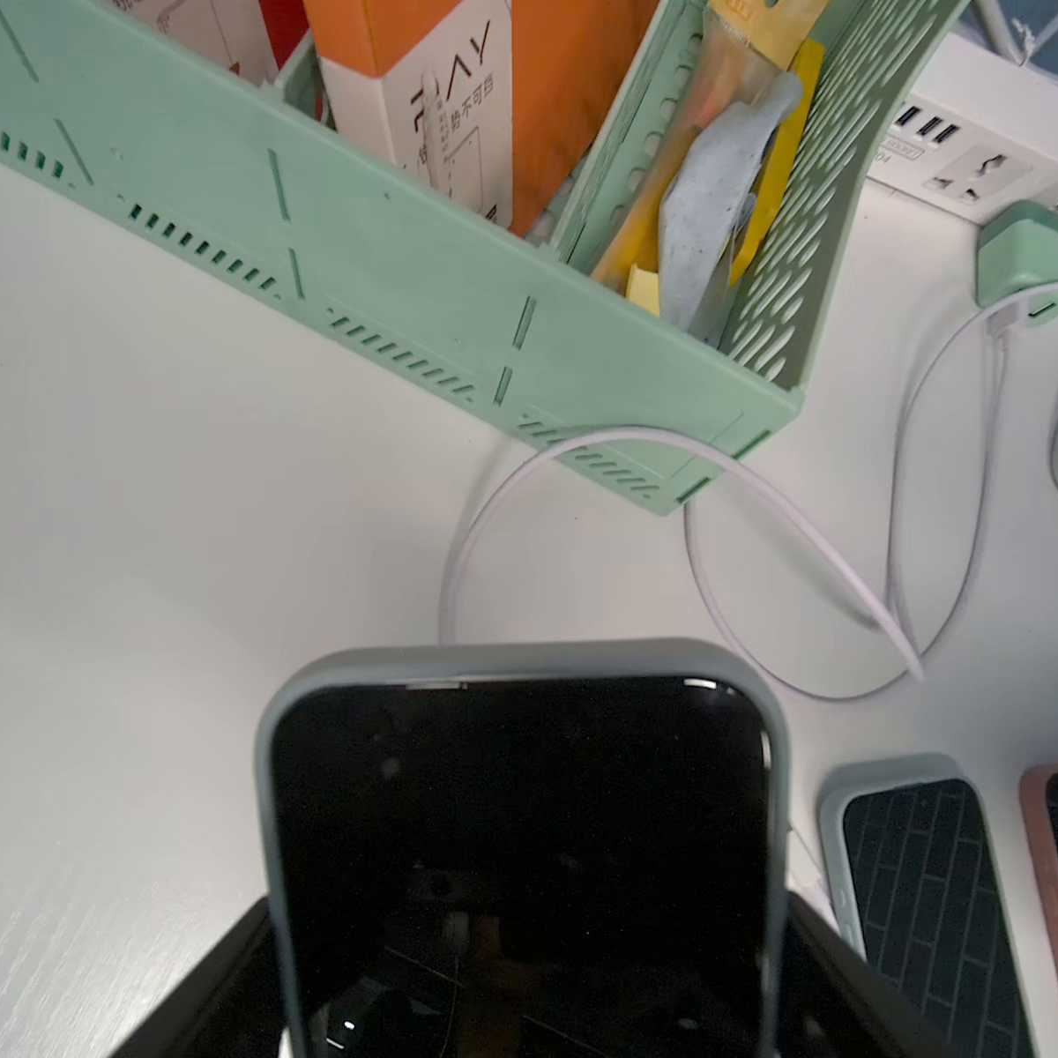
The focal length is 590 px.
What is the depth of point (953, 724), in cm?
26.1
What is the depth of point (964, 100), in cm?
26.8
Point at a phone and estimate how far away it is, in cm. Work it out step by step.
Position in the image: (525, 809)
Edge pixels: (265, 849), (784, 849)
Size in the image = 784 - 265 = 519 px
Real size: about 6.7 cm
Distance from the camera = focal length * real size / size in the image = 590 * 6.7 / 519 = 7.6 cm
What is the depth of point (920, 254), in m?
0.315
